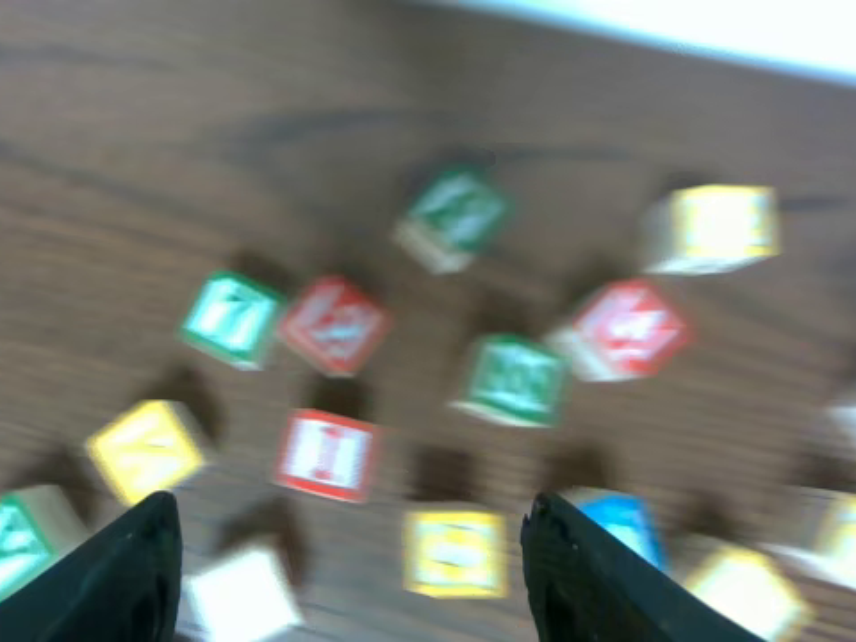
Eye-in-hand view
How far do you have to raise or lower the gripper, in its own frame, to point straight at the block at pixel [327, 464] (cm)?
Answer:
Go 7.2 cm down.
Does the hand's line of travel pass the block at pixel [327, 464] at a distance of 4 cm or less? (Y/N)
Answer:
N
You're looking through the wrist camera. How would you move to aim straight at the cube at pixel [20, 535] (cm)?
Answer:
11.9 cm left and 9.1 cm down.
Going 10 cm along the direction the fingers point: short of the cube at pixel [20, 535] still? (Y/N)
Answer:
N
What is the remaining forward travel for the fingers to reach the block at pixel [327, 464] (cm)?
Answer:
About 10.1 cm along the axis.
